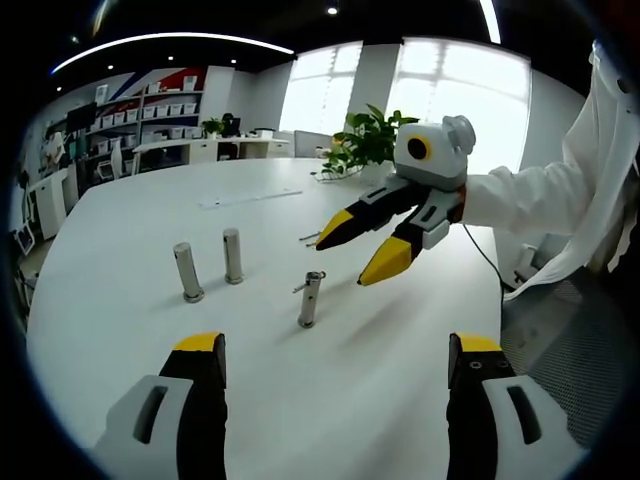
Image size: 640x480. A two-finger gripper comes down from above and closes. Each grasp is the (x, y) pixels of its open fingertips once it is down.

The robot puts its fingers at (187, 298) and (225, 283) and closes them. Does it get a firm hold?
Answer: No

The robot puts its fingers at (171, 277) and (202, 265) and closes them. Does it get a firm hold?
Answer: Yes

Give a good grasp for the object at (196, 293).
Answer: [[170, 277], [204, 268]]

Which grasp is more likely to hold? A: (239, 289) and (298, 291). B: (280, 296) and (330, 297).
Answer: B

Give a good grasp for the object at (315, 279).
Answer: [[280, 296], [331, 300]]

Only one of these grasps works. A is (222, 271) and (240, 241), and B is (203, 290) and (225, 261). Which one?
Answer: A

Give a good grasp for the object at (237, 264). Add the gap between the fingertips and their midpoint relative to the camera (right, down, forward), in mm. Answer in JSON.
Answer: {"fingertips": [[215, 256], [249, 254]], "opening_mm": 41, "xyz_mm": [-117, 14, 226]}

